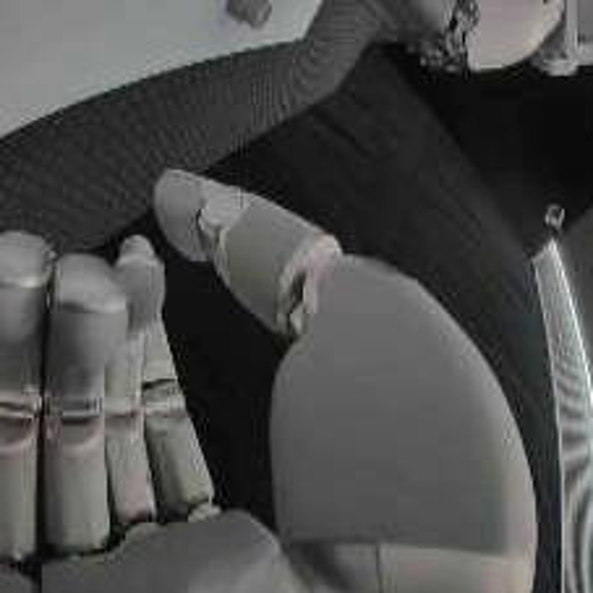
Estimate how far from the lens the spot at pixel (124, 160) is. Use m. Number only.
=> 0.21
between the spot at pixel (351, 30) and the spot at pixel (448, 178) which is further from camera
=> spot at pixel (448, 178)
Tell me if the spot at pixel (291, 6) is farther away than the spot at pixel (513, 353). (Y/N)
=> N
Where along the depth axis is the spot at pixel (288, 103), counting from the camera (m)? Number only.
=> 0.46
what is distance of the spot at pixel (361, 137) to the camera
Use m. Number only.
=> 1.73
